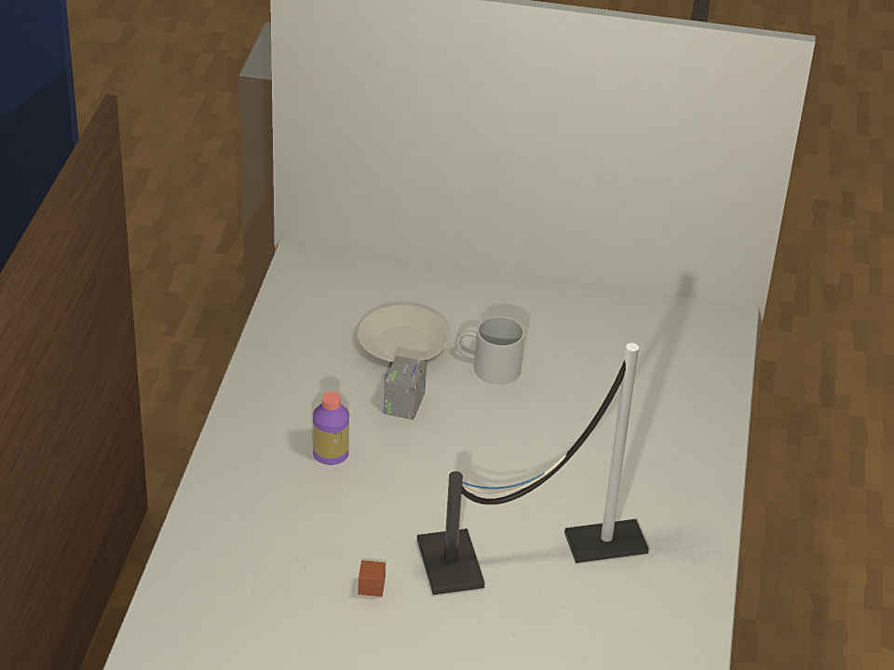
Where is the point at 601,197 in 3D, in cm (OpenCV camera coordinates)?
(27.2, -24.2, 341.7)

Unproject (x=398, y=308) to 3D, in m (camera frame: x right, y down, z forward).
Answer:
(-0.086, -0.047, 3.424)

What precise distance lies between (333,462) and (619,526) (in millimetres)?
473

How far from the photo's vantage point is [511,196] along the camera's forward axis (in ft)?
11.316

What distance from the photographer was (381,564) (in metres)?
2.919

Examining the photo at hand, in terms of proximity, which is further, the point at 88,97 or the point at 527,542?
the point at 88,97

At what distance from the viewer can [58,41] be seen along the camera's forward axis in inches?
154.02

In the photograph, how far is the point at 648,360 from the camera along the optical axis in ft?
11.077

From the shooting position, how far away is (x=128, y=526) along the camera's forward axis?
400.5 cm

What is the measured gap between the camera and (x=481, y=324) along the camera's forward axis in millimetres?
3303

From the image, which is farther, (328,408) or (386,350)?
(386,350)

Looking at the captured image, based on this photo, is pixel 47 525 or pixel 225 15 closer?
pixel 47 525

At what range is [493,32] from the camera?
324.7cm

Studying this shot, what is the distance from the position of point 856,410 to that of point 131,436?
1.683 meters

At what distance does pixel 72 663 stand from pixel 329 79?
1249mm

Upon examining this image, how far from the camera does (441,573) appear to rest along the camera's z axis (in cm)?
293.9

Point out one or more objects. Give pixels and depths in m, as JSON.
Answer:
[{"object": "block", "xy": [372, 578], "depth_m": 2.895}, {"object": "box", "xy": [404, 387], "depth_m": 3.189}]

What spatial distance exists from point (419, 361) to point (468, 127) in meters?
0.436
